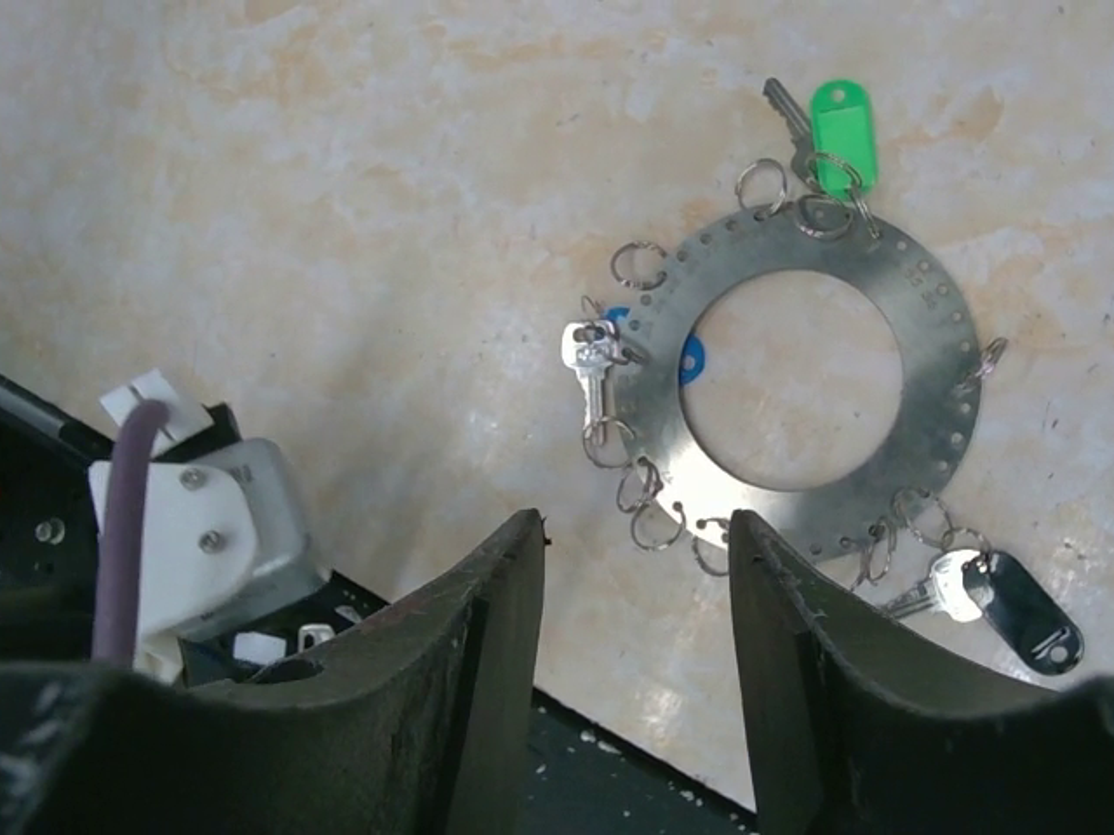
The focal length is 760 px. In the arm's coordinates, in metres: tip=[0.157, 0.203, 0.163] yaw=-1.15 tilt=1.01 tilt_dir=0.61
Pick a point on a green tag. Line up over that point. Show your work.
Green tag: pixel (838, 103)
Where the gripper would land: (757, 518)
Error right in the image: about 0.036 m
Error up in the image: about 0.160 m
Image right, in the arm's axes = (cos(yaw), sin(yaw)) = (cos(-1.15), sin(-1.15)) = (0.408, -0.913)
Image up, in the arm's axes = (-sin(yaw), cos(yaw)) = (0.913, 0.408)
Move = error right * image right + error up * image up = 0.036 * (0.408, -0.913) + 0.160 * (0.913, 0.408) = (0.161, 0.032) m
New position = tip + move = (0.157, 0.203) + (0.161, 0.032) = (0.318, 0.235) m
Distance to move = sqrt(0.161^2 + 0.032^2) = 0.164 m
Lined up to begin with (within 0.02 m)? 0.164 >= 0.02, so no
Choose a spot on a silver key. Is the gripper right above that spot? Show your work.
Silver key: pixel (777, 94)
Where the gripper would land: (757, 518)
Error right in the image: about 0.012 m
Error up in the image: about 0.169 m
Image right, in the arm's axes = (cos(yaw), sin(yaw)) = (cos(-1.15), sin(-1.15)) = (0.408, -0.913)
Image up, in the arm's axes = (-sin(yaw), cos(yaw)) = (0.913, 0.408)
Move = error right * image right + error up * image up = 0.012 * (0.408, -0.913) + 0.169 * (0.913, 0.408) = (0.159, 0.058) m
New position = tip + move = (0.157, 0.203) + (0.159, 0.058) = (0.316, 0.261) m
Distance to move = sqrt(0.159^2 + 0.058^2) = 0.169 m
Lined up (within 0.02 m)? 0.169 >= 0.02, so no
